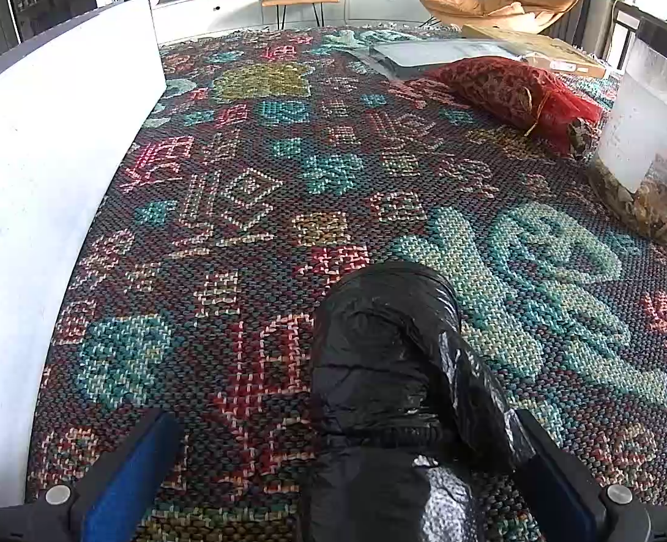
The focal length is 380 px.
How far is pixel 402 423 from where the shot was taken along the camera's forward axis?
7.8cm

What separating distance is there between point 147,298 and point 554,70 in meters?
0.51

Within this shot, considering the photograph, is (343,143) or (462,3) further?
(462,3)

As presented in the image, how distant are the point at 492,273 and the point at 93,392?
0.17 meters

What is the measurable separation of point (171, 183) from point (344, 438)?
6.98 inches

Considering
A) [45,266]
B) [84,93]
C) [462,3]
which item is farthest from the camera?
[462,3]

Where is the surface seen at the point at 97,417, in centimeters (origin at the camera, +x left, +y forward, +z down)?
(8.6, 11.0, 5.1)

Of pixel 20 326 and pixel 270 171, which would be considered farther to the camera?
pixel 270 171

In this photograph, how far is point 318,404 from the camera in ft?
0.29

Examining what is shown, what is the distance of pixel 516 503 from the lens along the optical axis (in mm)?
91

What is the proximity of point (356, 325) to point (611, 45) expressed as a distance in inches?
111.02

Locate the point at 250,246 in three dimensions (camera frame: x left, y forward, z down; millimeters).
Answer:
(37, 164, -11)

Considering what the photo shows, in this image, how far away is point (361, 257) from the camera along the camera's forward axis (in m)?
0.16

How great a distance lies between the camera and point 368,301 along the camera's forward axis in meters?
0.10

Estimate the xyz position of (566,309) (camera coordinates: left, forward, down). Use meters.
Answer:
(-0.102, 0.142, 0.015)

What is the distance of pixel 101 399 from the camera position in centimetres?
11.5

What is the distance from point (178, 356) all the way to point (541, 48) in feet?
1.78

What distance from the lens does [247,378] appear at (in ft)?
0.41

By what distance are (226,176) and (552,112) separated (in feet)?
0.70

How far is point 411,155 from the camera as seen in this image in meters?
0.21

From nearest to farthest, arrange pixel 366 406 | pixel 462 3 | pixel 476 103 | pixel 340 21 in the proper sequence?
pixel 366 406, pixel 476 103, pixel 462 3, pixel 340 21

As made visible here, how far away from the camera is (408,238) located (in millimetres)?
168

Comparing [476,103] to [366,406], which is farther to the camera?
[476,103]
